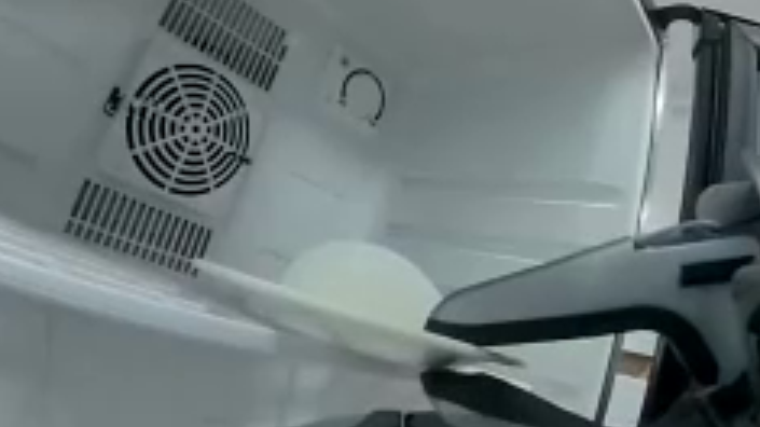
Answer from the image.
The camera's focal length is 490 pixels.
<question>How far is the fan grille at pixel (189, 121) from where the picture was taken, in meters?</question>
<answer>Approximately 0.286 meters.</answer>
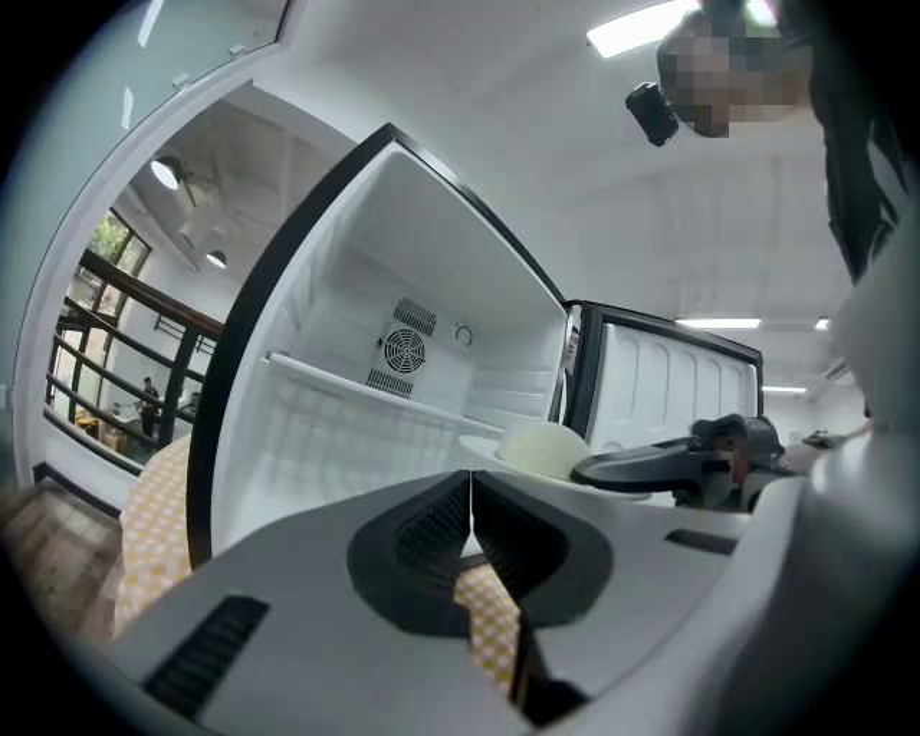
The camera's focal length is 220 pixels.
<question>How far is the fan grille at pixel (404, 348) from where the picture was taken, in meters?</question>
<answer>Approximately 0.394 meters.</answer>
